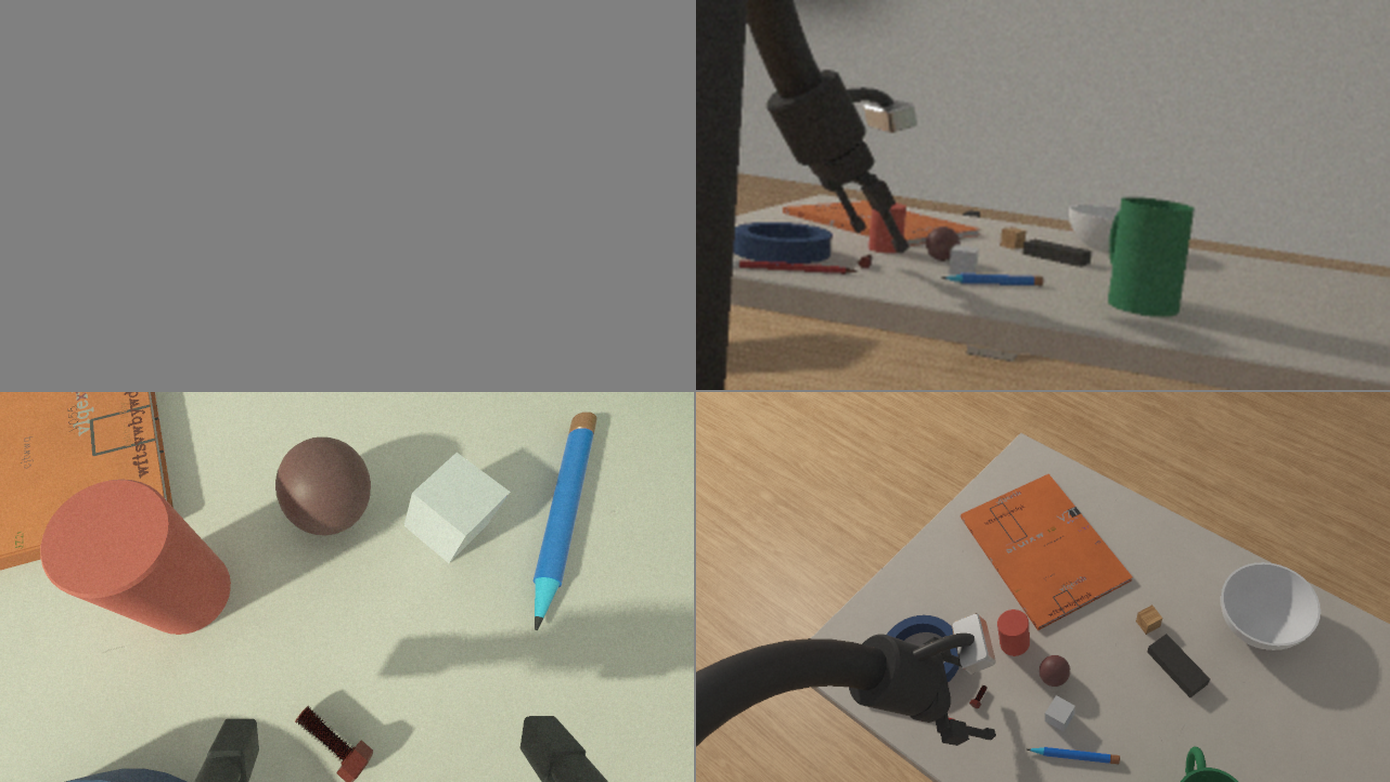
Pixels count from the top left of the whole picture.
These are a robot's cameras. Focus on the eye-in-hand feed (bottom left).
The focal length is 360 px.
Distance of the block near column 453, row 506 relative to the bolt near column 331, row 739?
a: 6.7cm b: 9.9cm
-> b: 9.9cm
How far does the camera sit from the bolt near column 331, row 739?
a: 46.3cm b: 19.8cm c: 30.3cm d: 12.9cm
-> d: 12.9cm
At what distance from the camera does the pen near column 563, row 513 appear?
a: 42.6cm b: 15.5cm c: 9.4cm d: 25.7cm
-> b: 15.5cm
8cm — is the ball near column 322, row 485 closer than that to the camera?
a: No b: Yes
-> a: No
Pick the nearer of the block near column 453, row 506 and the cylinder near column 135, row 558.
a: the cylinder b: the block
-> a: the cylinder
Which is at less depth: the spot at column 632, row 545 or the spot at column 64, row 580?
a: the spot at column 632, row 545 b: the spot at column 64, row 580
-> b: the spot at column 64, row 580
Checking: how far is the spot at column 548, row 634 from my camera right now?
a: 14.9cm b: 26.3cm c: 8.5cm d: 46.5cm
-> a: 14.9cm
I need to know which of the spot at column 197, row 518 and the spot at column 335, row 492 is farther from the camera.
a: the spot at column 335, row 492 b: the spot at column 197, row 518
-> b: the spot at column 197, row 518
